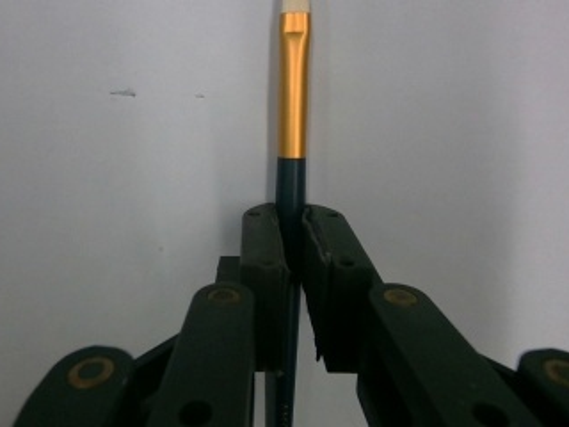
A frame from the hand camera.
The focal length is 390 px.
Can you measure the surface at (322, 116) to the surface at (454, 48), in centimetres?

4.0 centimetres

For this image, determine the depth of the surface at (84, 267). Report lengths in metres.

0.102 metres

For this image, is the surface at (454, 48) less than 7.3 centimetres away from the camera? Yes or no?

no

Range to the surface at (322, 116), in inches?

4.1 inches

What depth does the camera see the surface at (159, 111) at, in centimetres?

9.8 centimetres

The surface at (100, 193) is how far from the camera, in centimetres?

9.9 centimetres

